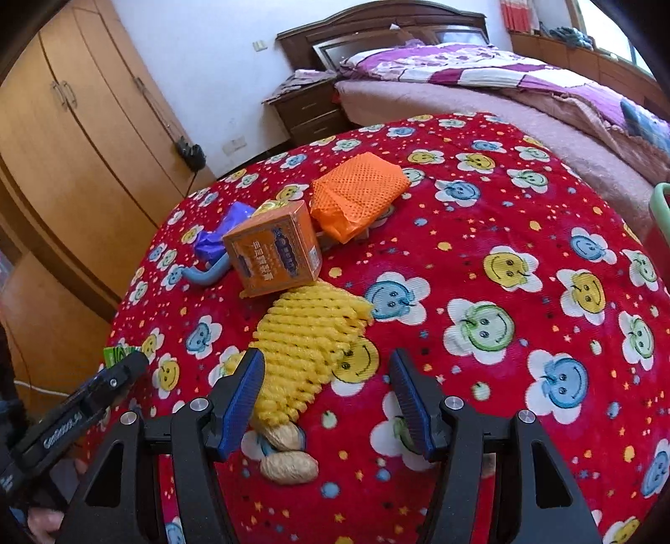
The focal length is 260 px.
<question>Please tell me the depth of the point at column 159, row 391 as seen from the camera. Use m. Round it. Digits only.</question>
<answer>0.16</answer>
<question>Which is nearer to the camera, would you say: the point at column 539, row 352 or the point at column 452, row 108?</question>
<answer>point at column 539, row 352</answer>
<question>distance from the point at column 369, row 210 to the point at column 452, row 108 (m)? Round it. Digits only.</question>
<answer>0.77</answer>
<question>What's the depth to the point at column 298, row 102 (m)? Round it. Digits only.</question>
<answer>1.32</answer>
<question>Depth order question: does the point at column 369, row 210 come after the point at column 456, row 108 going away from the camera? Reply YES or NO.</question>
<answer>NO</answer>
